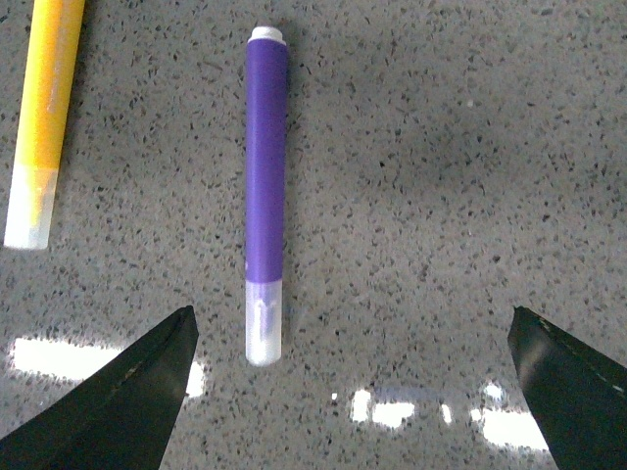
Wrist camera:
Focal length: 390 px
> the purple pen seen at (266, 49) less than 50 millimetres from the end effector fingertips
No
